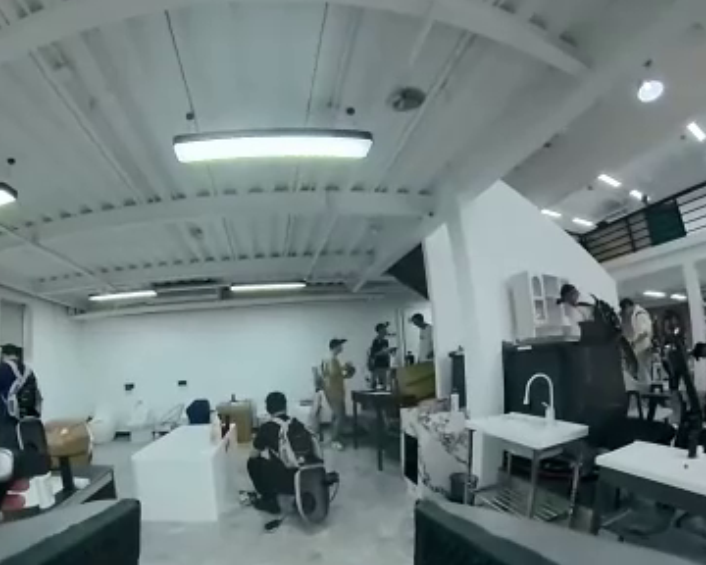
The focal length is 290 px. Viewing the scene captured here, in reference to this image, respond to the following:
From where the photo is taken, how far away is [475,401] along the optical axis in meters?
2.40

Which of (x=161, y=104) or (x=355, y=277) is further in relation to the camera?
(x=355, y=277)

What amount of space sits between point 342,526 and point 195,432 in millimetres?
1983

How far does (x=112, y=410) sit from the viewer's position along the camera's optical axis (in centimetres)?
373.3

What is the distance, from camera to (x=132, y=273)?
12.211ft

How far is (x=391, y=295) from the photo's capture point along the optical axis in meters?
5.71

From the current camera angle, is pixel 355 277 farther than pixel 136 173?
Yes

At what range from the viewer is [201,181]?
7.849 ft

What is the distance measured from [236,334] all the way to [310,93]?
13.107 feet

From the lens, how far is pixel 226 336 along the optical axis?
4.67 meters

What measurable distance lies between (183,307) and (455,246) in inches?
162.01

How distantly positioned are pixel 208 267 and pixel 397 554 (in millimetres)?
4173

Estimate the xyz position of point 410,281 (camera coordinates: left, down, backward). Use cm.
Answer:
(-94.8, -2.7, -502.2)

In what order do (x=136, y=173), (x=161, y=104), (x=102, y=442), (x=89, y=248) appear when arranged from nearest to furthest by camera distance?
(x=161, y=104) → (x=136, y=173) → (x=89, y=248) → (x=102, y=442)

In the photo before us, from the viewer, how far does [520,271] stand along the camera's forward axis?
3839mm

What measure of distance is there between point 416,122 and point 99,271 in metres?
4.54

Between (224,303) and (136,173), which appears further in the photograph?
(224,303)

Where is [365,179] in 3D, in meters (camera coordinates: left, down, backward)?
(-0.137, -0.972, -2.883)

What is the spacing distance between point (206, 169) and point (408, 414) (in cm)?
277.6

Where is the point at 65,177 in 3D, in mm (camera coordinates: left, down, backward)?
(2206, -1022, -1710)

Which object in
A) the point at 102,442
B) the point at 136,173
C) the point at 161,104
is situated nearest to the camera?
the point at 161,104

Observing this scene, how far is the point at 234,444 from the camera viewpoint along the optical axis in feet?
9.49

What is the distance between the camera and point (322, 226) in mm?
3703
